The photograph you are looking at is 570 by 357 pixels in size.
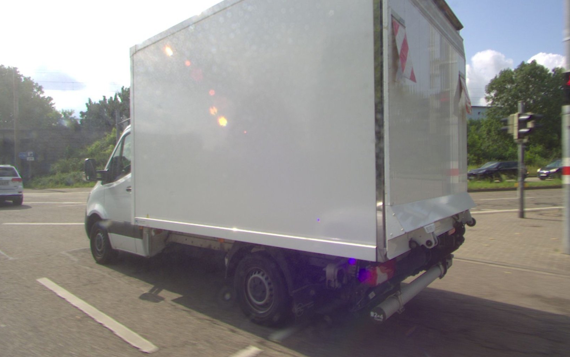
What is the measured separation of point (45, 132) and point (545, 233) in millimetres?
46362

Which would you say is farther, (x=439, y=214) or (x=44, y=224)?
(x=44, y=224)

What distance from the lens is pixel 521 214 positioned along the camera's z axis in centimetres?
1244

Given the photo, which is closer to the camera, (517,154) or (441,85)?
(441,85)

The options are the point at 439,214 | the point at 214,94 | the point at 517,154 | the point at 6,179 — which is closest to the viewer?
the point at 214,94

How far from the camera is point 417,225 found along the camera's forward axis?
310 centimetres

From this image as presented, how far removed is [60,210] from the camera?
13963 millimetres

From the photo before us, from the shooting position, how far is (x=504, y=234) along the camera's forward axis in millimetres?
8842

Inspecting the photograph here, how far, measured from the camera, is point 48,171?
36475 millimetres

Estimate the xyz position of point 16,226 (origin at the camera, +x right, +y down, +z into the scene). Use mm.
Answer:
(-7843, 1342, 9963)

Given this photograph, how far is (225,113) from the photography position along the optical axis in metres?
3.29

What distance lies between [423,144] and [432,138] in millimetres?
283

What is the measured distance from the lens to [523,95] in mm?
38880

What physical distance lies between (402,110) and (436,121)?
101 cm

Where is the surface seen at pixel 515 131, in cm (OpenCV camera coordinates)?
(716, -141, 1084)

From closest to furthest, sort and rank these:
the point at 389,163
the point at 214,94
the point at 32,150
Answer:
the point at 389,163 < the point at 214,94 < the point at 32,150

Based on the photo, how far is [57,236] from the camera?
27.9 ft

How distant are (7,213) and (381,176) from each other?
14.9 m

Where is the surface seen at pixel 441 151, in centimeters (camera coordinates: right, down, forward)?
(180, -30, 399)

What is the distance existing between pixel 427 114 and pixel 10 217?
1382 centimetres

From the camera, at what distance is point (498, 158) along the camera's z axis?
155ft

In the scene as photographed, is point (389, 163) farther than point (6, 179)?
No

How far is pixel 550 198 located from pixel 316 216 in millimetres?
19578
